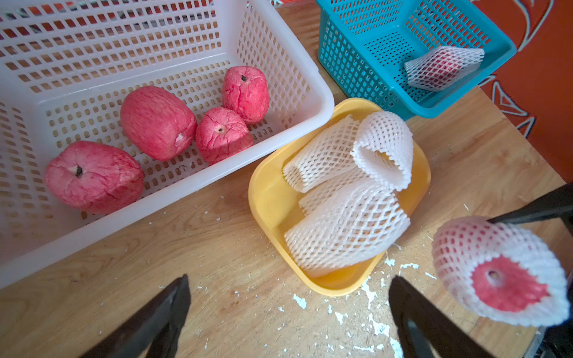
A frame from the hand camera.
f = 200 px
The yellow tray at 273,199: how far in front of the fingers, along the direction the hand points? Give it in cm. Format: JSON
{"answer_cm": 17.4}
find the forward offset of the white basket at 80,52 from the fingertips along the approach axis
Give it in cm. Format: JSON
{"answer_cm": 23.2}
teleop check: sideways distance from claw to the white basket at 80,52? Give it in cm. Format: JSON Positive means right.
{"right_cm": -26.8}
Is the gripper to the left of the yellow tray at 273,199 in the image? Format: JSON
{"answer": false}
